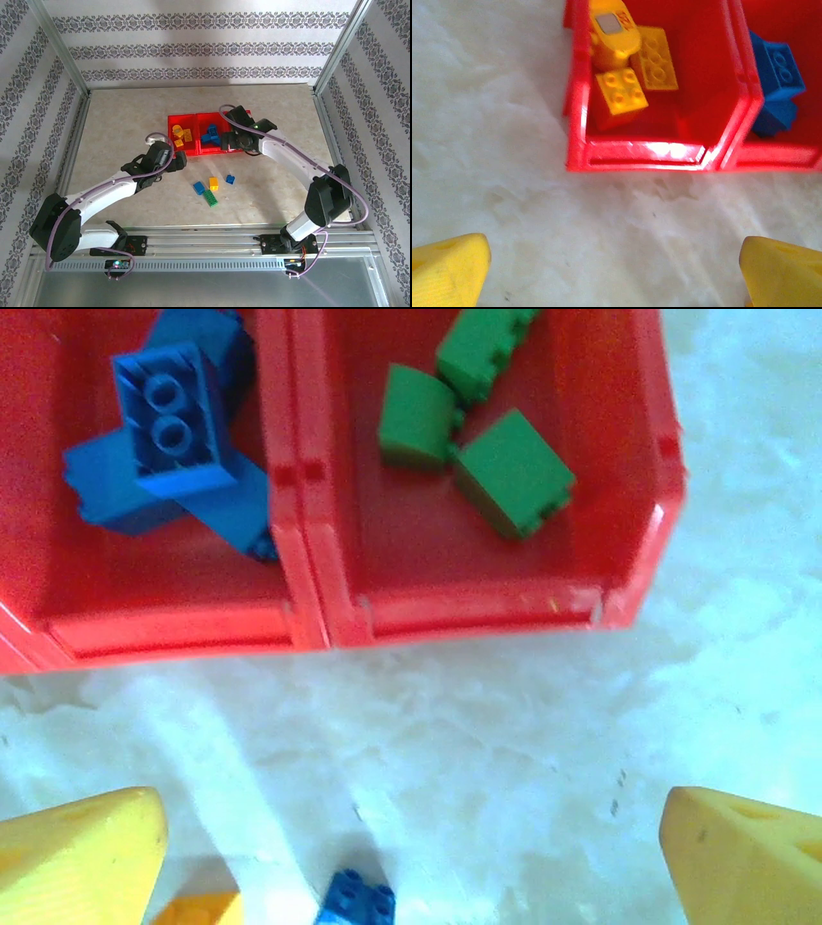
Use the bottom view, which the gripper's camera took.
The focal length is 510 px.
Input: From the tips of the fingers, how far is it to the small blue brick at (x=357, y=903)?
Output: Something like 14.6 centimeters.
